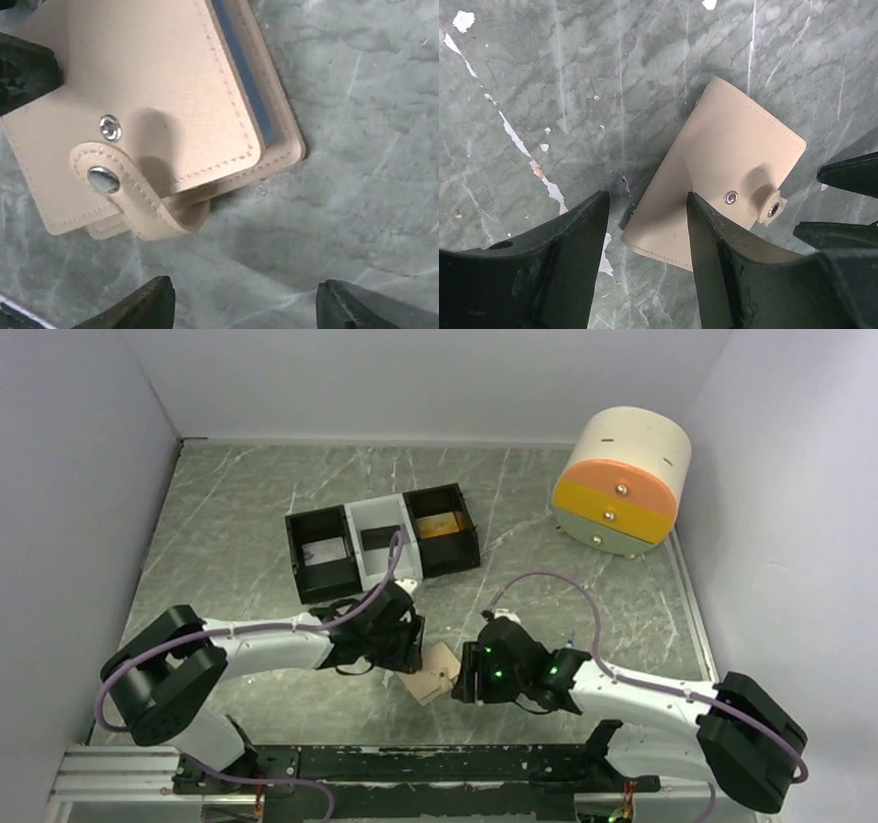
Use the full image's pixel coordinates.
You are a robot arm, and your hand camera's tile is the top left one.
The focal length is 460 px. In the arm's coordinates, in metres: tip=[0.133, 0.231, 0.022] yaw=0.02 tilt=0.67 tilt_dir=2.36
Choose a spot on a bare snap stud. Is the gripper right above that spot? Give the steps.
Bare snap stud: pixel (111, 129)
Spot straight below the gripper: (270, 268)
Error right in the picture ≈ -0.046 m
Error up in the picture ≈ 0.048 m
Picture right, in the arm's axes = (cos(yaw), sin(yaw)) = (cos(0.02), sin(0.02)) = (1.000, 0.020)
Picture up, in the arm's axes = (-sin(yaw), cos(yaw)) = (-0.020, 1.000)
Move = error right · picture right + error up · picture up = -0.046 · (1.000, 0.020) + 0.048 · (-0.020, 1.000) = (-0.047, 0.047) m
Target = tip + move = (0.133, 0.231) + (-0.047, 0.047) = (0.086, 0.278) m
Length of the move = √((-0.047)² + 0.047²) = 0.066 m
Lined up (within 0.02 m)? 0.066 ≥ 0.02, so no
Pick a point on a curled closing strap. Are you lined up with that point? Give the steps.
Curled closing strap: pixel (132, 190)
Spot straight below the gripper: (270, 268)
Error right in the picture ≈ -0.027 m
Error up in the picture ≈ 0.035 m
Picture right, in the arm's axes = (cos(yaw), sin(yaw)) = (cos(0.02), sin(0.02)) = (1.000, 0.020)
Picture up, in the arm's axes = (-sin(yaw), cos(yaw)) = (-0.020, 1.000)
Move = error right · picture right + error up · picture up = -0.027 · (1.000, 0.020) + 0.035 · (-0.020, 1.000) = (-0.028, 0.034) m
Target = tip + move = (0.133, 0.231) + (-0.028, 0.034) = (0.105, 0.265) m
Length of the move = √((-0.028)² + 0.034²) = 0.044 m
Lined up (within 0.02 m)? 0.044 ≥ 0.02, so no
